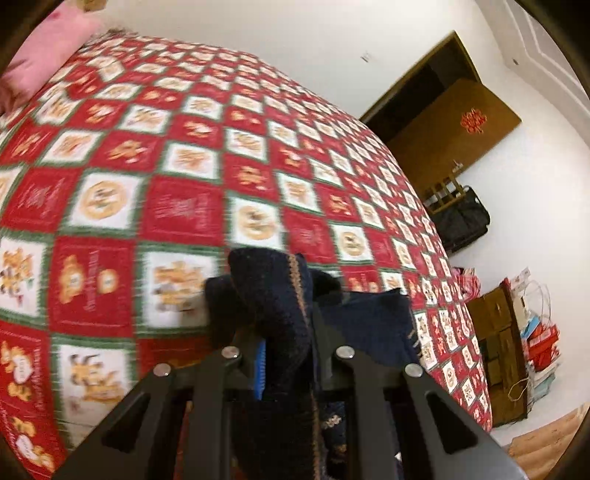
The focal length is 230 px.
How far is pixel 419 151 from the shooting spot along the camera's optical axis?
2.159m

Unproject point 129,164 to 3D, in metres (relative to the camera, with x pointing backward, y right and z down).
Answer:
(-0.214, -0.197, -0.109)

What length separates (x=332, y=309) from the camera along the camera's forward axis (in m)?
0.271

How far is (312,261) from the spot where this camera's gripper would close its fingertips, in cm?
20.0

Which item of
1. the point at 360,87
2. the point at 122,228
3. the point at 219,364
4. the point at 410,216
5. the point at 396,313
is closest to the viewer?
the point at 219,364

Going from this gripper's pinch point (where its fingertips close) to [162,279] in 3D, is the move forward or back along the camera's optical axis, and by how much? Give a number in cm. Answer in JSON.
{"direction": "forward", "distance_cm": 5.7}

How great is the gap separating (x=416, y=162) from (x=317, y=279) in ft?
8.669

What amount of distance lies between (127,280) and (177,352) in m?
0.079

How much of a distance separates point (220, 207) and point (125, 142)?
178 millimetres

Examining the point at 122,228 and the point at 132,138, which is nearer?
the point at 122,228

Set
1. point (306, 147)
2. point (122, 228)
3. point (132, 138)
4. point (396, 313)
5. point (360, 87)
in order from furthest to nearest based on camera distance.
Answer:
point (360, 87) > point (306, 147) > point (396, 313) > point (132, 138) > point (122, 228)

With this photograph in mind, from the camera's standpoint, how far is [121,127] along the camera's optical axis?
0.231 meters

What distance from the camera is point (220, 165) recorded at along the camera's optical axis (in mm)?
305

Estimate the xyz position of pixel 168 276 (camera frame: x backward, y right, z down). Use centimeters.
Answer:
(-19.3, -11.4, 2.3)

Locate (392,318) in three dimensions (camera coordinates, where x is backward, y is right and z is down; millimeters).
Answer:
(-315, 163, 104)

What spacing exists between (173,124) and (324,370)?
0.396m

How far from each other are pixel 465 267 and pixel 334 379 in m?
2.455

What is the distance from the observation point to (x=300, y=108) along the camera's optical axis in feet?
2.191

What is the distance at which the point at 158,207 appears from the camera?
8.39 inches

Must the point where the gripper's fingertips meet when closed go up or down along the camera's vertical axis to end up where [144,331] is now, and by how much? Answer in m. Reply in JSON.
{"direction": "down", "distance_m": 0.034}

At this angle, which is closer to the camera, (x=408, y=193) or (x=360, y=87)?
(x=408, y=193)

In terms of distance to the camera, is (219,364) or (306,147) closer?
(219,364)

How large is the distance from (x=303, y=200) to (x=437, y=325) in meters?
0.467

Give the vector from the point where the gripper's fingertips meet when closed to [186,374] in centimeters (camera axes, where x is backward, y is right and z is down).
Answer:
(6.5, -3.6, 0.9)

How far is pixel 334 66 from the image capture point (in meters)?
1.405

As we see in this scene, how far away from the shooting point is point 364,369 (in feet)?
0.220

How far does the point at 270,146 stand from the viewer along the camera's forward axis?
414 mm
